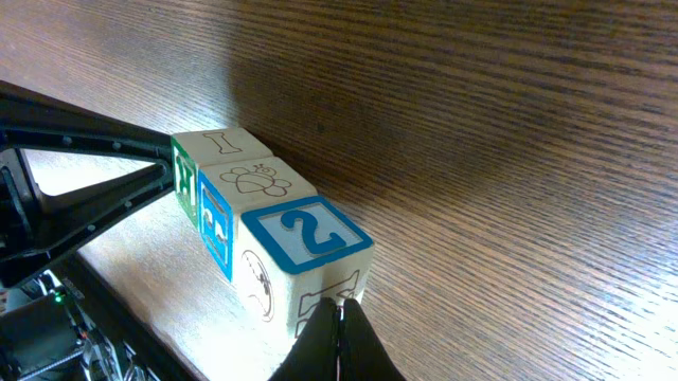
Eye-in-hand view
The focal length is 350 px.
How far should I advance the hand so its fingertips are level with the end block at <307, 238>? Around 10 mm to go.
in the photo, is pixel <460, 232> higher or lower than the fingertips Pixel <460, 232> is higher in the photo.
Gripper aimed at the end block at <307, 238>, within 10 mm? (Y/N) N
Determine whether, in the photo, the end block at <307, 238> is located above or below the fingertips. The end block at <307, 238> appears above the fingertips in the photo.
